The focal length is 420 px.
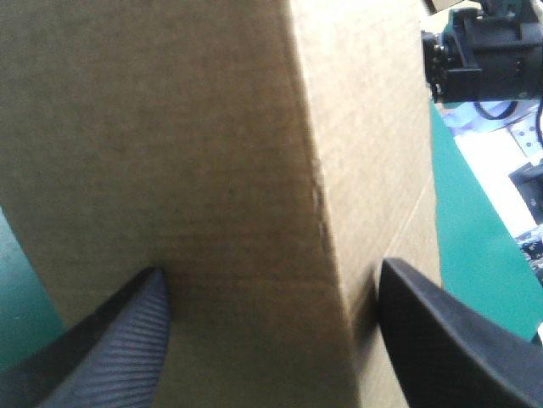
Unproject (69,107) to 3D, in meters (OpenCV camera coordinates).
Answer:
(-0.051, -0.019, 0.109)

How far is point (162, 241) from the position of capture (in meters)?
0.11

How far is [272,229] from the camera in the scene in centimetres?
9.7

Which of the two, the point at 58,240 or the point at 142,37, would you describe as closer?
the point at 142,37

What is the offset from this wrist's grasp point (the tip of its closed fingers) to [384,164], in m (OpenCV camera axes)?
(0.037, -0.038, 0.018)

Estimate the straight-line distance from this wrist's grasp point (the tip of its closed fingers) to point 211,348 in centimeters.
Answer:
2.5

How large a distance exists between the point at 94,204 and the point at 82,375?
59mm

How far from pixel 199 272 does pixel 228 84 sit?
2.06 inches

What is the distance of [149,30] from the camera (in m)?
0.09

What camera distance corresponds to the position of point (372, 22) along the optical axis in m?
0.13

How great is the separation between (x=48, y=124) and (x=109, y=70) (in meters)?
0.03

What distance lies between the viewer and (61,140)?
0.378ft

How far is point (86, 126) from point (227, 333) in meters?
0.07

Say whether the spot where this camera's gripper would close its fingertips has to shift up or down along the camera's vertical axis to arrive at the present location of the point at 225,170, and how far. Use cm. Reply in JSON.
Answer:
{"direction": "up", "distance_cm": 3.4}

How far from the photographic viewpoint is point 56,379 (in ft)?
0.22

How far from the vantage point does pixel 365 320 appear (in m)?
0.11

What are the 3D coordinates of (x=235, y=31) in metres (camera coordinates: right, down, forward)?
(-0.006, -0.030, 0.083)

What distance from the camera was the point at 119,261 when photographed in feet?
0.41

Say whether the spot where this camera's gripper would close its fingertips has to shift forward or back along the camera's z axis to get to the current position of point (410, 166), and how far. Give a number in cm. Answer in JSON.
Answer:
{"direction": "forward", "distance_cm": 5.4}

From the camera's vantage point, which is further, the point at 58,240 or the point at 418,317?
the point at 58,240

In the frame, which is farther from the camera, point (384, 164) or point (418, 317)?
point (384, 164)

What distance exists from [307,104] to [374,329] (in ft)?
0.23

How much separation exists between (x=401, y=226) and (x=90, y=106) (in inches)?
4.45

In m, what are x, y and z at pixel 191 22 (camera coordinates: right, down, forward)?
(-0.016, -0.033, 0.086)

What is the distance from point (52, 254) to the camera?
0.452 ft
